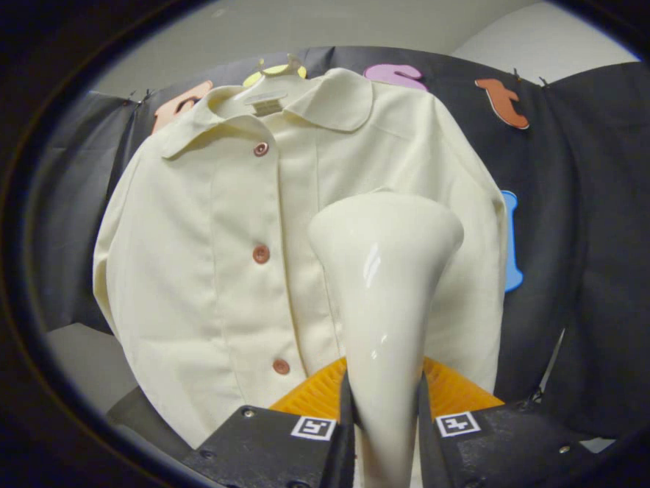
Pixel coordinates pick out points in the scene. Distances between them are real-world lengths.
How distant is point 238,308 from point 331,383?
0.106 metres

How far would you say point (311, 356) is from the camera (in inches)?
6.53

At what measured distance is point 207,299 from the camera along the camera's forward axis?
179 millimetres

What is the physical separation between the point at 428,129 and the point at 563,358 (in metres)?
0.977

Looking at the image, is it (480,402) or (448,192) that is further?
(448,192)

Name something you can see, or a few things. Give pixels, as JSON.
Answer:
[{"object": "pale wall", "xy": [352, 15]}]

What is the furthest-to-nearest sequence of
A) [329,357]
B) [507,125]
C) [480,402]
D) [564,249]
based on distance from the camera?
[507,125] → [564,249] → [329,357] → [480,402]

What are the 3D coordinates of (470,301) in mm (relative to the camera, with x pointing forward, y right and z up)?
(160, 113, -52)

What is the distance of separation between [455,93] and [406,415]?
0.824 metres

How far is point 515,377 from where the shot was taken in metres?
0.451

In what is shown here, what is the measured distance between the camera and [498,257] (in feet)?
0.535

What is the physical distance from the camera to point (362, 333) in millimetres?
106

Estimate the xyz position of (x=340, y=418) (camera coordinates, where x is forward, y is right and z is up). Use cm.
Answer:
(6.8, 0.0, -7.4)

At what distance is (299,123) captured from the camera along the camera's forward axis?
0.194 meters

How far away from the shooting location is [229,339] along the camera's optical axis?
172mm

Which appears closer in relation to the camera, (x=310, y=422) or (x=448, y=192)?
(x=310, y=422)

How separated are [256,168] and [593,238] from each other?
0.897 metres

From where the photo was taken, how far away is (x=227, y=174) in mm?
193
